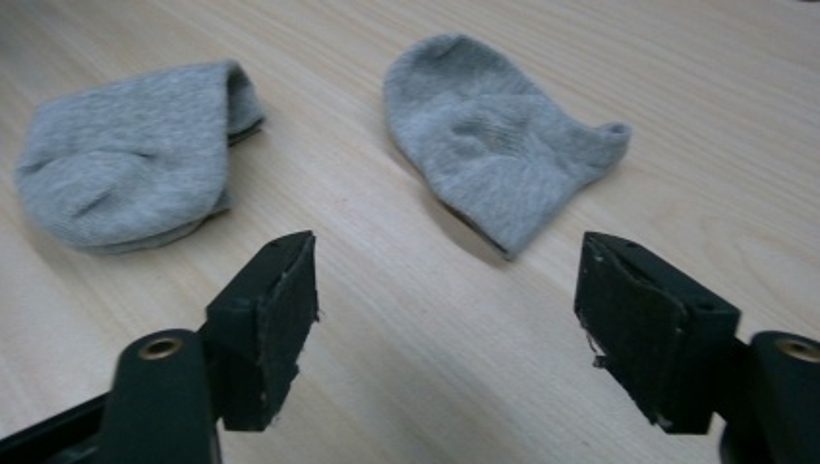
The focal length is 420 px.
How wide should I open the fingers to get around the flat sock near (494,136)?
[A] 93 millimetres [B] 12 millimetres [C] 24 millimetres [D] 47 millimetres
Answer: A
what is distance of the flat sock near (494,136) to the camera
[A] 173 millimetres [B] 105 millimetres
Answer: A
